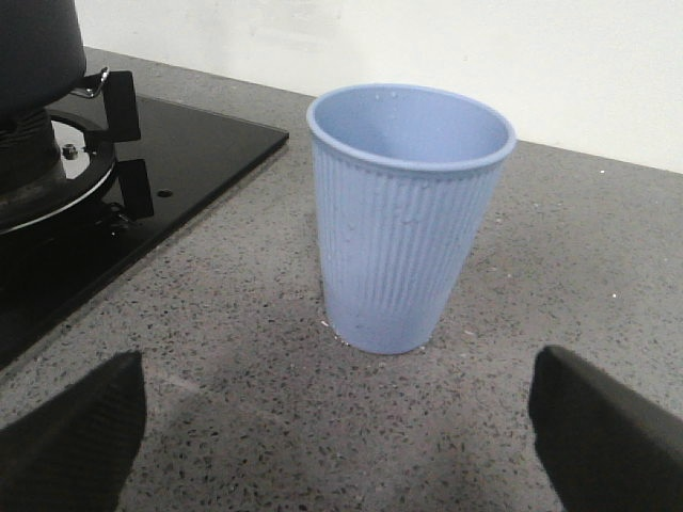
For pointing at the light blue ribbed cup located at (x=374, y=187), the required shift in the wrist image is up.
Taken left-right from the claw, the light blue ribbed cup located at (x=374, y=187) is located 0.4 inches right.
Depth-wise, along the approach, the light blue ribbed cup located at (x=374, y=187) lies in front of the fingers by 3.0 inches.
